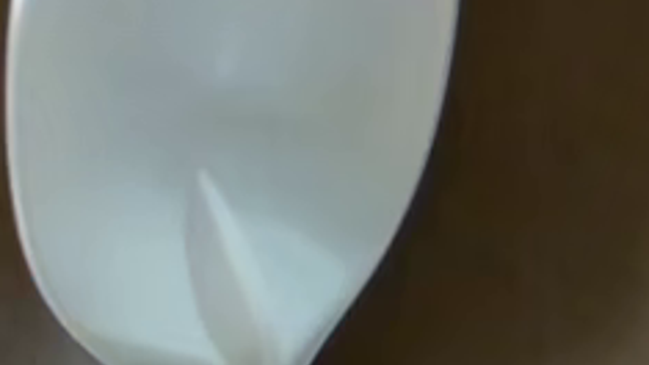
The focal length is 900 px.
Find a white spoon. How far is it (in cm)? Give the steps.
Location: (233, 9)
Opposite edges: (12, 179), (403, 205)
Apparent size = √((403 - 12)² + (205 - 179)²) = 392 px
Physical size ≈ 3.5 cm
Distance from the camera = focal length × physical size / apparent size = 900 × 3.5 / 392 = 8.0 cm
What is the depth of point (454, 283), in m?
0.092
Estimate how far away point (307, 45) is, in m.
0.075
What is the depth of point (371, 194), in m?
0.081
